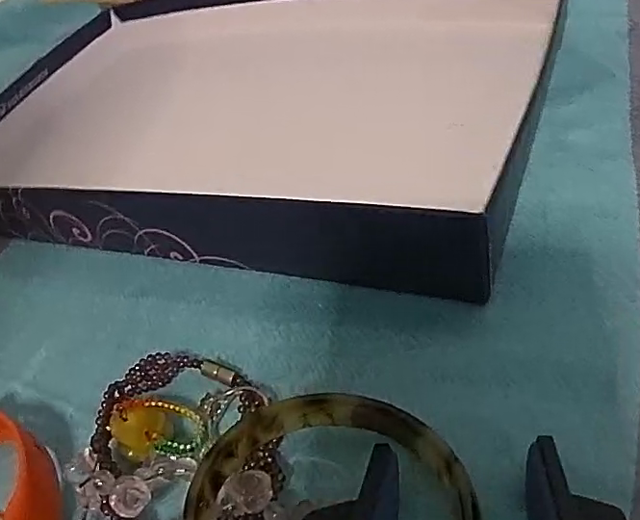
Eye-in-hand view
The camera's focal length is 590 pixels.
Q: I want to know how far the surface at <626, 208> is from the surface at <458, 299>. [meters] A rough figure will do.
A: 0.06
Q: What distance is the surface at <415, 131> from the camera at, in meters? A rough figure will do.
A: 0.22
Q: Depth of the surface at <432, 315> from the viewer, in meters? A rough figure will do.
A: 0.15
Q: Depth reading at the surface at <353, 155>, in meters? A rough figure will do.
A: 0.21
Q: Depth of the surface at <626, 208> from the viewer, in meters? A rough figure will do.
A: 0.16
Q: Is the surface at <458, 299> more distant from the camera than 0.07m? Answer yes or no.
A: yes
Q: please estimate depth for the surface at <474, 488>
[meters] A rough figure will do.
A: 0.12
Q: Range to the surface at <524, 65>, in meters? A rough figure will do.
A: 0.24
